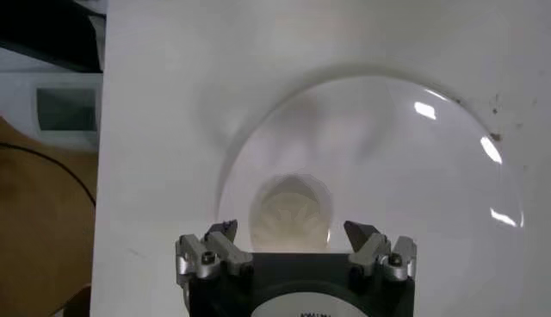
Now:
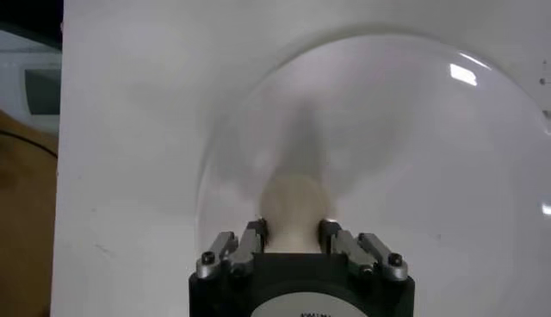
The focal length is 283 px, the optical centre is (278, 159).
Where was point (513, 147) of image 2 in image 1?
[468, 163]
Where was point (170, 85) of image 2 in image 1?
[190, 115]
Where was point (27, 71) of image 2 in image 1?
[39, 90]
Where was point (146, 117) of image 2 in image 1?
[170, 141]
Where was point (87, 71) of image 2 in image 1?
[121, 104]
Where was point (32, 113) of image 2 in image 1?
[41, 129]
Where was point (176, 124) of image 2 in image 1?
[196, 146]
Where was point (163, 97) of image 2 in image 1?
[184, 125]
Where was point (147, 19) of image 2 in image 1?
[171, 60]
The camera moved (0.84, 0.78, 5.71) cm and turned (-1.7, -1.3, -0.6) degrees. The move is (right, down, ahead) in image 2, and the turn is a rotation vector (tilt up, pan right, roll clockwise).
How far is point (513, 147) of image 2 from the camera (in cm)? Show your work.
Same point in image 1: (468, 163)
Lens distortion: small
With the camera's turn undone = (468, 163) rotated by (1.7, 1.3, 0.6) degrees = (477, 157)
Disparity in x = 477 - 513 = -36 px
Pixels from centre = 477 - 278 = 199 px
Depth = (focal length * move right - pixels from centre * move ahead) / disparity = (283 * 0.84 - 199 * 5.71) / (-36) = (237.72 - 1136.29) / (-36) = -898.57 / (-36) = 25.0 cm
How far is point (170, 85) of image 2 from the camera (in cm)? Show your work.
Same point in image 1: (190, 115)
Lens distortion: small
With the camera's turn undone = (190, 115) rotated by (1.7, 1.3, 0.6) degrees = (197, 106)
Disparity in x = 197 - 170 = 27 px
Pixels from centre = 197 - 278 = -81 px
Depth = (focal length * move right - pixels from centre * move ahead) / disparity = (283 * 0.84 - (-81) * 5.71) / 27 = (237.72 - (-462.51)) / 27 = 700.23 / 27 = 25.9 cm
